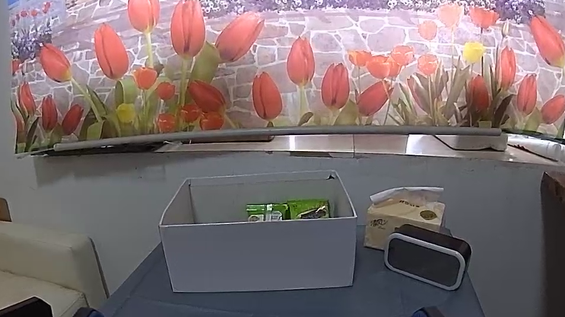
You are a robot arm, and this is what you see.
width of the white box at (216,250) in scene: 0.28 m.
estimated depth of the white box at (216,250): 0.52 m.
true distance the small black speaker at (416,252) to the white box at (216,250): 0.30 m.
